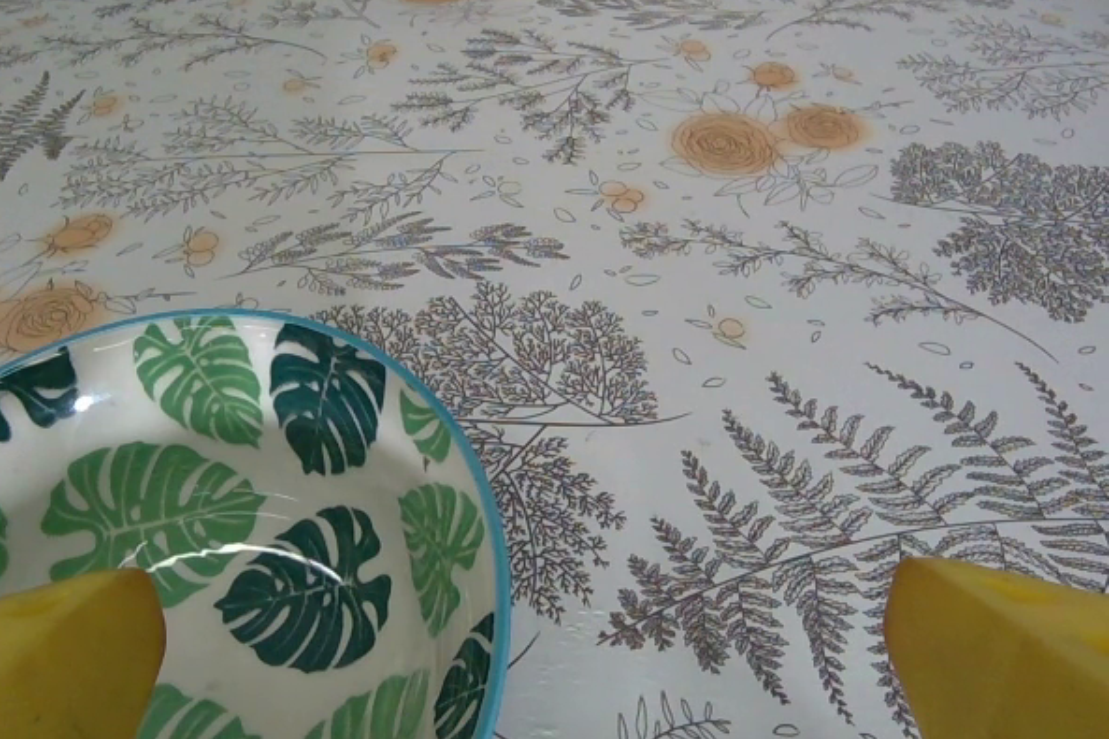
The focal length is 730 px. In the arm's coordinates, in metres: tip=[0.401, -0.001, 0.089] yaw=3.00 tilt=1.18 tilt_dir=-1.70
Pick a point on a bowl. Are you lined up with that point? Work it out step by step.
Bowl: pixel (251, 455)
Where the gripper would land if lowered vertically: (527, 652)
Offset right in the picture ≈ -0.061 m
Offset up in the picture ≈ 0.053 m
Picture right, in the arm's axes = (cos(yaw), sin(yaw)) = (cos(3.00), sin(3.00)) = (-0.990, 0.141)
Picture up, in the arm's axes = (-sin(yaw), cos(yaw)) = (-0.141, -0.990)
Move = offset right × picture right + offset up × picture up = -0.061 × (-0.990, 0.141) + 0.053 × (-0.141, -0.990) = (0.053, -0.061) m
Target = tip + move = (0.401, -0.001) + (0.053, -0.061) = (0.454, -0.062) m
Distance to move = √(0.053² + (-0.061)²) = 0.081 m
Lined up (within 0.02 m)? 0.081 ≥ 0.02, so no
